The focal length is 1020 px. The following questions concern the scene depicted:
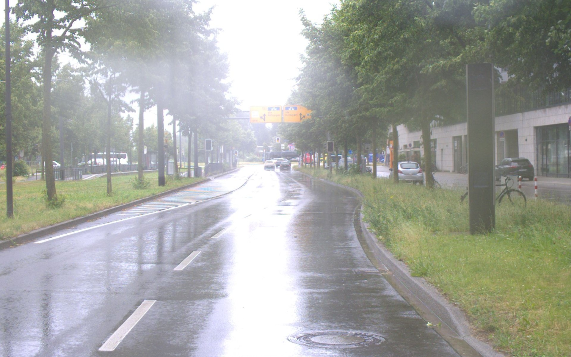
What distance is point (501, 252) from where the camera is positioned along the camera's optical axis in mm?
14202

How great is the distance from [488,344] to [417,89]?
31.3 m

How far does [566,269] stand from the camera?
11896 mm

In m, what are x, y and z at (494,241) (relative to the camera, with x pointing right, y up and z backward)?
(3.26, -1.03, -15.77)

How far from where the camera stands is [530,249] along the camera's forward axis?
14.7 m

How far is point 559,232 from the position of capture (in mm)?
16406

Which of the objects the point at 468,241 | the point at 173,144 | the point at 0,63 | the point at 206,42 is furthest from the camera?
the point at 173,144

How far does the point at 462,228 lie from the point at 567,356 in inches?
462

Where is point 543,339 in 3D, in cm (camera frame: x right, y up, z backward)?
(206, -129, -807)

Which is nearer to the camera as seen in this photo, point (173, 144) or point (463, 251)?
point (463, 251)

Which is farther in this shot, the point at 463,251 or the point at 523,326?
the point at 463,251

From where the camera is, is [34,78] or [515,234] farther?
[34,78]

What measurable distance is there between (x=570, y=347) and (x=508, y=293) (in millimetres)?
2310

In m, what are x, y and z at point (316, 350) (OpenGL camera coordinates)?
(0.26, -1.37, -8.05)

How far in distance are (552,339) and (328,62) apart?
165ft

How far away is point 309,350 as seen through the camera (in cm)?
808

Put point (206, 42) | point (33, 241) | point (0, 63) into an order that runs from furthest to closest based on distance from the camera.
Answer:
point (0, 63) → point (206, 42) → point (33, 241)

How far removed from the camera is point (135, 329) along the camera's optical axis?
8.96 m

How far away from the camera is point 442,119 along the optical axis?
41.0 meters

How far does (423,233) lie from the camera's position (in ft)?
55.6

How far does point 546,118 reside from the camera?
7145 centimetres

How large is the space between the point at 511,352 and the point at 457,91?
97.0 ft

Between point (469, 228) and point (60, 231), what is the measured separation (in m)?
8.09
